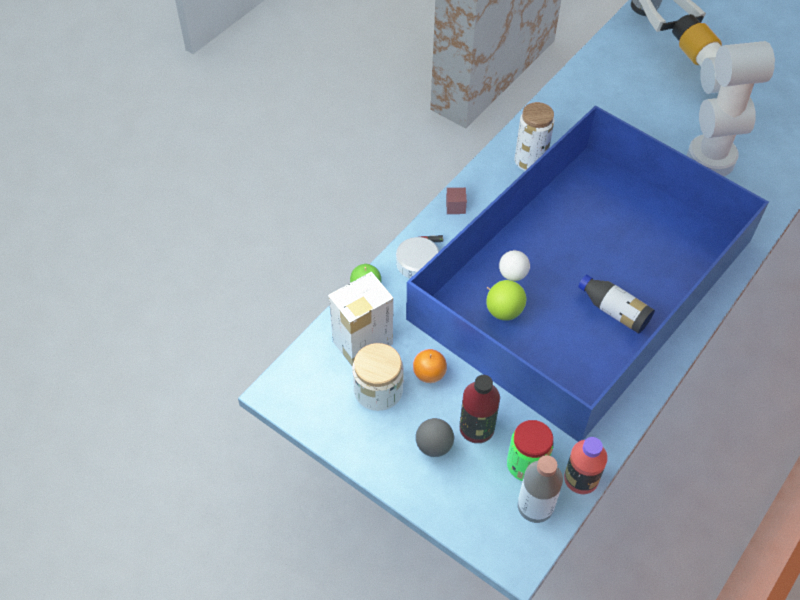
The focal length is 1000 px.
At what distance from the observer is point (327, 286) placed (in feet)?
9.039

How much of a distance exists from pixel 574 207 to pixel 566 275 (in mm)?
178

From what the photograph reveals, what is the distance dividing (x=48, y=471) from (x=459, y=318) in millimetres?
1231

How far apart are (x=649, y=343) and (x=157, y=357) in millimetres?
1387

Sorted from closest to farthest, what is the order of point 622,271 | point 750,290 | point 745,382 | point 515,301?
1. point 515,301
2. point 622,271
3. point 745,382
4. point 750,290

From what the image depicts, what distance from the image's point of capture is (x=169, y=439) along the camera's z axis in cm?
247.9

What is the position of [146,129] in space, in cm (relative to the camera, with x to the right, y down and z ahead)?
(-78.5, -52.8, 309.8)

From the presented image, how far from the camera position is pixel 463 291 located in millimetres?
1930

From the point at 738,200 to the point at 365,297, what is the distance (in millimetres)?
779

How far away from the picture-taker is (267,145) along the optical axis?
3063 mm

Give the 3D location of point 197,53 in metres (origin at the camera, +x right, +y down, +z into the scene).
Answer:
(-0.668, -0.813, 3.302)

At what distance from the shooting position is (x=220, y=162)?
3.020 m

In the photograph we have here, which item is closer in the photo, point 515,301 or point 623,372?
point 623,372

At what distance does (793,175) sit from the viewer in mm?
2116

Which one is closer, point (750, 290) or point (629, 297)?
point (629, 297)

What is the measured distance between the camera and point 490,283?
1.941m

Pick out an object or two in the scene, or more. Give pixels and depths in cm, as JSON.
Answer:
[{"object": "jar", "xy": [378, 377], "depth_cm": 170.8}, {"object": "bottle", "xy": [617, 303], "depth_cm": 185.7}]

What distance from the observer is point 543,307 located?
6.264ft
